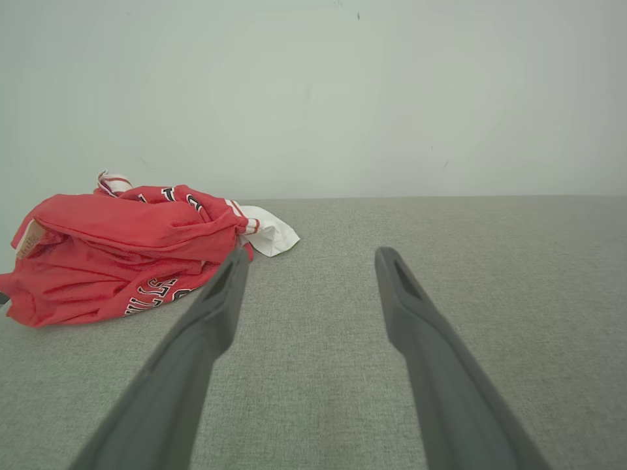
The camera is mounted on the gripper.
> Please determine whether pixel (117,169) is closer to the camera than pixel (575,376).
No
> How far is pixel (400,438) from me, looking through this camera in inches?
About 7.3 inches
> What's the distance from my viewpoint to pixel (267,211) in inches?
About 17.2 inches
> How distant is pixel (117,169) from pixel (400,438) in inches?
About 25.9 inches
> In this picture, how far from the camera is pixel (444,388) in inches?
About 2.6 inches
